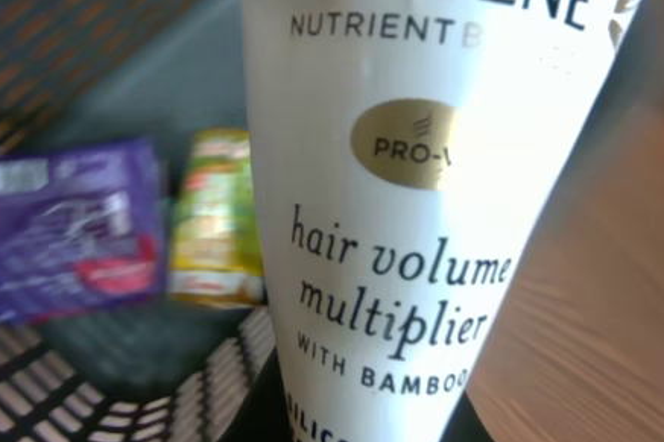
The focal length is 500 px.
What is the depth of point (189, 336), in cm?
41.5
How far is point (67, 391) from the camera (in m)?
0.354
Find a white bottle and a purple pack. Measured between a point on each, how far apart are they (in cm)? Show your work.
White bottle: pixel (429, 17), depth ≈ 4.6 cm
Purple pack: pixel (64, 217), depth ≈ 35.4 cm
Gap in the image plane ≈ 21.2 cm
Depth gap = 35.4 - 4.6 = 30.8 cm
Total distance = √(gap in the image plane² + depth gap²) = √(21.2² + 30.8²) = 37.4 cm
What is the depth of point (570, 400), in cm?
51.3
